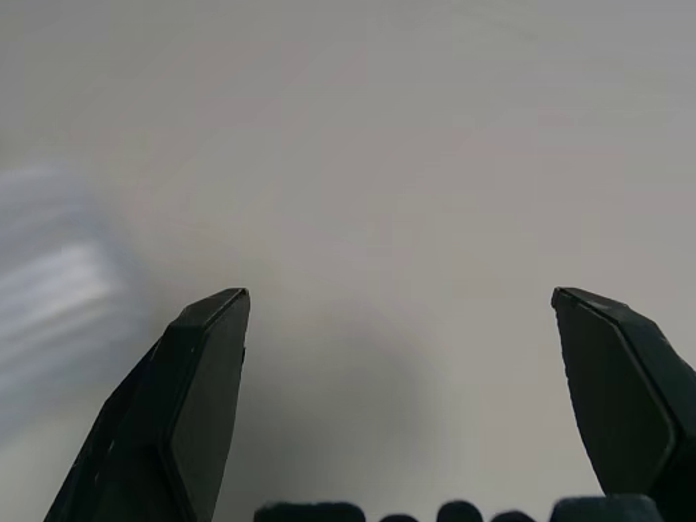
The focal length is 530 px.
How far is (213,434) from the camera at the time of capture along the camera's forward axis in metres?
0.094

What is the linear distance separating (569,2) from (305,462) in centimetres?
44.0

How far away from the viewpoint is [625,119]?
0.342 meters

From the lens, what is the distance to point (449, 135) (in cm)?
32.8

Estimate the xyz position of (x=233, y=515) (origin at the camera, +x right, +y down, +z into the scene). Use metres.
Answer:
(-0.042, 0.092, 0.187)

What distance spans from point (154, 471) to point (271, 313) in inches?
6.55

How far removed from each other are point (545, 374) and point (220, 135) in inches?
9.02

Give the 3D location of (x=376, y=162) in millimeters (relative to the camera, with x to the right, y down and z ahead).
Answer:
(16, -58, 311)

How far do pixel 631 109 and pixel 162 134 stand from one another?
12.01 inches

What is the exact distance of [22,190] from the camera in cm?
29.2

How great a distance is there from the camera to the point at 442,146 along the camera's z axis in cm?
32.2

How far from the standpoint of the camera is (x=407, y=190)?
0.970ft

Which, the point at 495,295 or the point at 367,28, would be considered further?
the point at 367,28

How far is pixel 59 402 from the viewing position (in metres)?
0.211

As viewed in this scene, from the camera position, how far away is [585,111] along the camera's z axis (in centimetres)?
34.7

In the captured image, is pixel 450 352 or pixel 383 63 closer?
pixel 450 352

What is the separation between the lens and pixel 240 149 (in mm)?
317

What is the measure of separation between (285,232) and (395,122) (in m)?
0.114

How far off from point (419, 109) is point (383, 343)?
7.07 inches

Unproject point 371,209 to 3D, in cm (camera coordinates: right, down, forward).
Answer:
(1.2, -2.8, 28.6)

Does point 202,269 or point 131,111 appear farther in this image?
point 131,111
